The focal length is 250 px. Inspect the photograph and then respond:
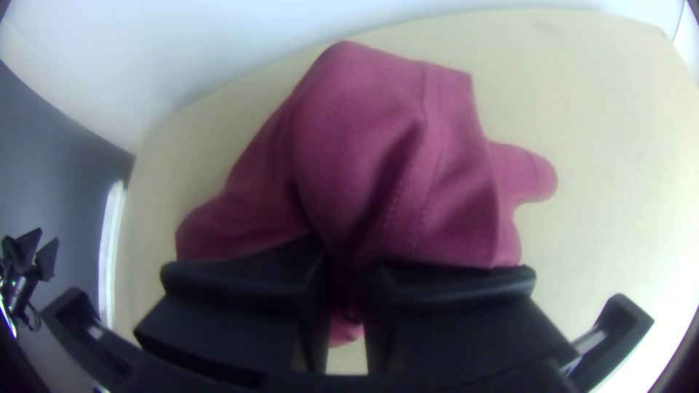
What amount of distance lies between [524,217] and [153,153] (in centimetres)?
66.6

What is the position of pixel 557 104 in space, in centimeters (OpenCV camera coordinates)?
(17.7, -5.3, 15.4)

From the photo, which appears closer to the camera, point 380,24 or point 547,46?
point 547,46

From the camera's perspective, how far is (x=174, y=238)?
0.295 m

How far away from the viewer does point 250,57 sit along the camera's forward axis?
44.4 cm

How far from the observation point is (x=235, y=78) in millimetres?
499

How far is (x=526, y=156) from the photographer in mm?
144

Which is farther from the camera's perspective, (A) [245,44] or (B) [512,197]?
(A) [245,44]

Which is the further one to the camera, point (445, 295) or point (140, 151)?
point (140, 151)

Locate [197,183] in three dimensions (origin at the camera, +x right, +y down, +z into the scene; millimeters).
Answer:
(-218, 23, 311)

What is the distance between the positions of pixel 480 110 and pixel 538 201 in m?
0.088

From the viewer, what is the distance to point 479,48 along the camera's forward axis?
0.206 metres

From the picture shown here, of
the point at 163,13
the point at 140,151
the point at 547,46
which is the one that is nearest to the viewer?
the point at 547,46

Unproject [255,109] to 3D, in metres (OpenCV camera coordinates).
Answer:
(-0.126, -0.076, 0.311)

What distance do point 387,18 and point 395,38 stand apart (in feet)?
0.448

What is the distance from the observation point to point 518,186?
137 millimetres

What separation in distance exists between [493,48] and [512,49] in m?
0.022

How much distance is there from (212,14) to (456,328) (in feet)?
1.637

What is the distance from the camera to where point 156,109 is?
0.605 m

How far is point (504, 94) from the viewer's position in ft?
0.588

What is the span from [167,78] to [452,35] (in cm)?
63.3

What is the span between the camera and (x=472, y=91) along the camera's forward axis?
0.629ft

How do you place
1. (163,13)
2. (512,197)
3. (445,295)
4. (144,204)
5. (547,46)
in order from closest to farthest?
(445,295), (512,197), (547,46), (163,13), (144,204)
